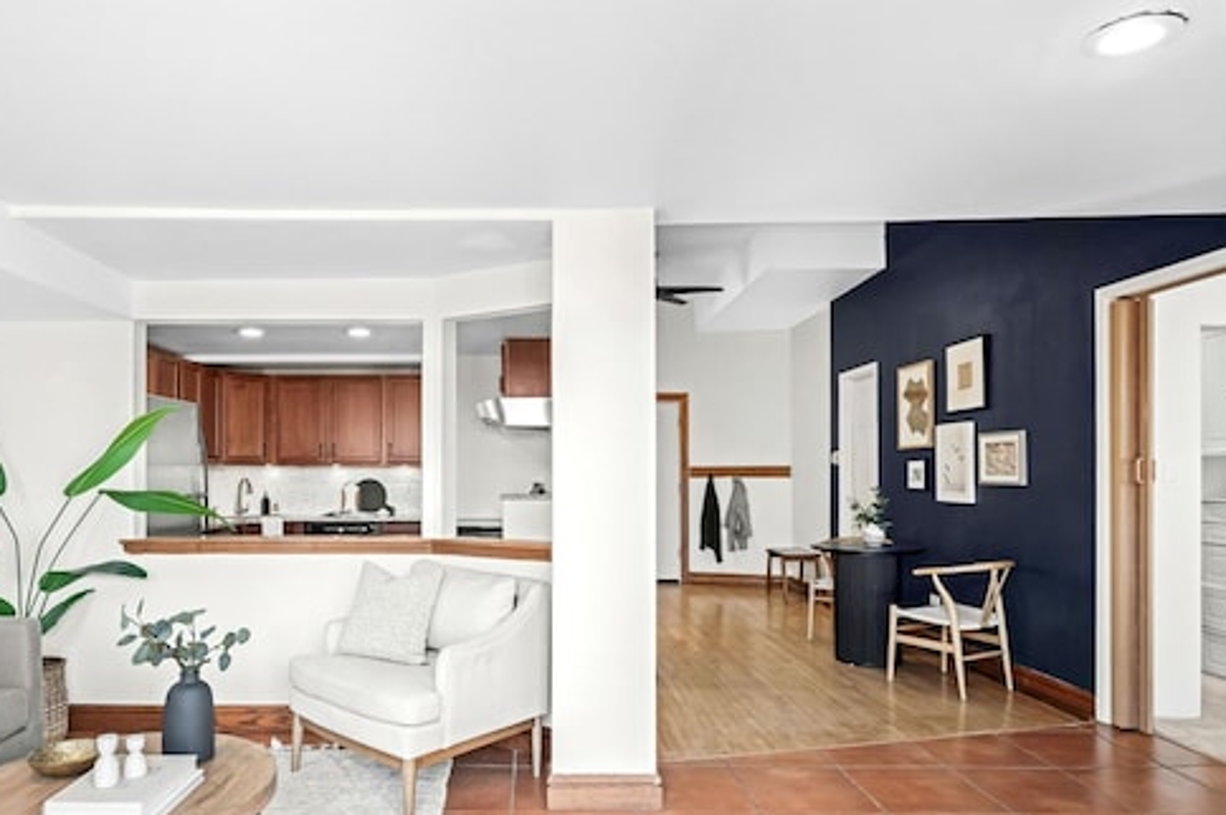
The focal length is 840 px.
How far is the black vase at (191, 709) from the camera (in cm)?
243.8
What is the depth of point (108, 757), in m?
2.129
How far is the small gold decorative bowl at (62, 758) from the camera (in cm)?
233.2
